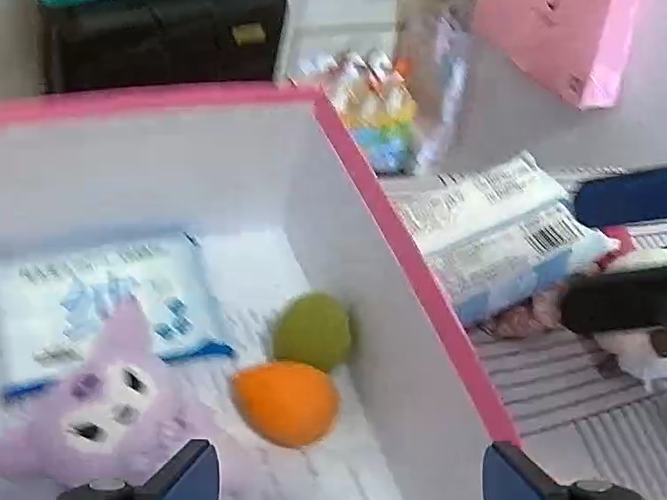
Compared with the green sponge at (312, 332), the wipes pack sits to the left in the photo.
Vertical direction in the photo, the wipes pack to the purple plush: down.
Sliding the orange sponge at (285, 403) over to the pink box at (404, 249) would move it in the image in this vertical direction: up.
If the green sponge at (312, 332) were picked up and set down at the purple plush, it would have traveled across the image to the left.
